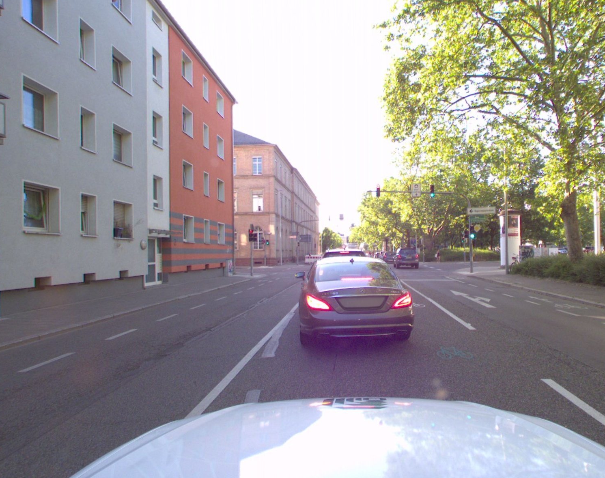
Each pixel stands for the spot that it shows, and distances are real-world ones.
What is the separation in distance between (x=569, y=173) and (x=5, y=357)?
18.1 meters

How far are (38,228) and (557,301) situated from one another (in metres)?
15.3

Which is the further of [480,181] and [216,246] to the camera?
[480,181]

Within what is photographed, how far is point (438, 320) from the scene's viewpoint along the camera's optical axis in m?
8.19

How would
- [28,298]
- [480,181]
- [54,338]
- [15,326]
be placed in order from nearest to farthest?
1. [54,338]
2. [15,326]
3. [28,298]
4. [480,181]

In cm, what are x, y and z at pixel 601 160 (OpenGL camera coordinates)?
(1281, 335, -1550)

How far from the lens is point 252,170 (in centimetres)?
4599

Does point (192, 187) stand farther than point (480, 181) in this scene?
No

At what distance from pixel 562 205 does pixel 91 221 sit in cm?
1827

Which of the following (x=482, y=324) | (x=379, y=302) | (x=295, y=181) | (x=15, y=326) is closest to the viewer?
(x=379, y=302)

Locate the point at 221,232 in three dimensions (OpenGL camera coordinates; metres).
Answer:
(-5.12, 0.42, -26.76)

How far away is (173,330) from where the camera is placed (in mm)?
8549

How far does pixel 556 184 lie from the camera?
1508 cm

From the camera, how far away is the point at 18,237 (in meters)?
10.9

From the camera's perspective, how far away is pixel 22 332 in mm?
8645

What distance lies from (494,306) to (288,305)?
580 cm

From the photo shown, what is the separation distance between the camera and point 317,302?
5964mm

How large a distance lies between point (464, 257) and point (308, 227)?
34.1m

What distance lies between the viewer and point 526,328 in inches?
280

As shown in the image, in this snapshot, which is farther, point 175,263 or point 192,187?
point 192,187

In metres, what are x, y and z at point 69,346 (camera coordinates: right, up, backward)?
(-4.01, -1.87, -7.38)

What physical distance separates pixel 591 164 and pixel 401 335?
1505 centimetres

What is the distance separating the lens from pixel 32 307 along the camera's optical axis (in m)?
11.5
